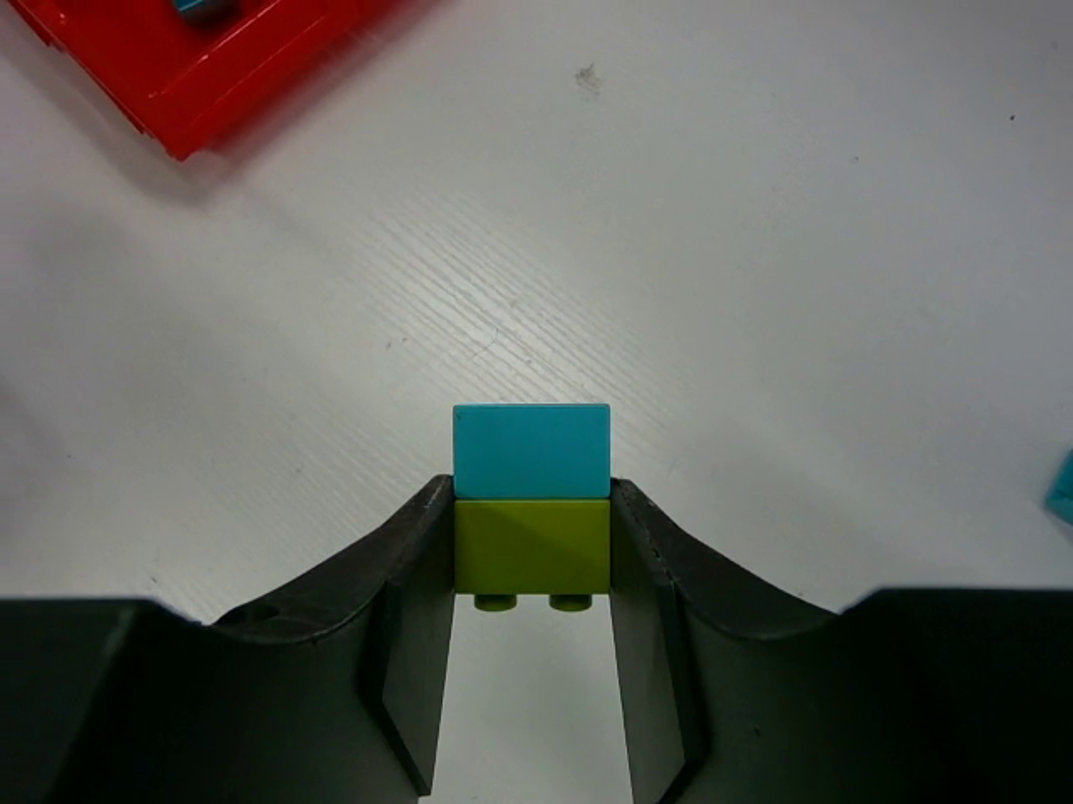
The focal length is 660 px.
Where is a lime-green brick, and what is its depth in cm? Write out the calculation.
Location: (515, 545)
Opposite edges: (532, 501), (532, 593)
Span in the image = 593 - 501 = 92 px
True span: about 1.8 cm
Distance from the camera = focal length * true span / span in the image = 660 * 1.8 / 92 = 12.9 cm
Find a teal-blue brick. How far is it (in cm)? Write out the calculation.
Location: (515, 451)
Opposite edges: (455, 451), (609, 451)
Span in the image = 609 - 455 = 154 px
True span: about 3.1 cm
Distance from the camera = focal length * true span / span in the image = 660 * 3.1 / 154 = 13.3 cm
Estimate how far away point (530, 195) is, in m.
0.323
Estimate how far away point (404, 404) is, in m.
0.292
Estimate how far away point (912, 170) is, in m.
0.318
